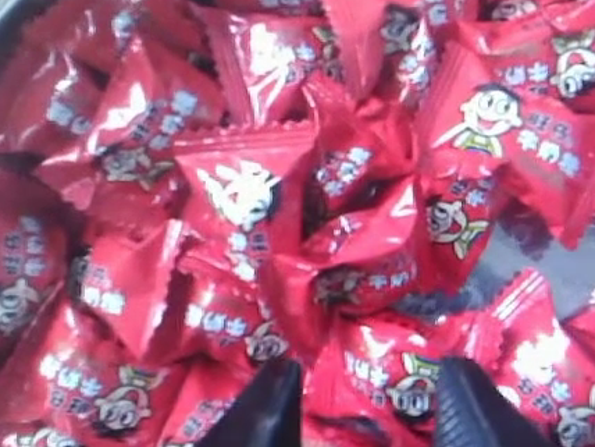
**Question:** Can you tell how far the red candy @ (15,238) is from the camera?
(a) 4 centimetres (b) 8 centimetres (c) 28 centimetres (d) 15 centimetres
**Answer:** d

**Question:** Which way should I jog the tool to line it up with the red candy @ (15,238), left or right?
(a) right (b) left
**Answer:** b

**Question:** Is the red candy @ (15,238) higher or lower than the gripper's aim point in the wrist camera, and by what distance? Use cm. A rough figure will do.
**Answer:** 2 centimetres up

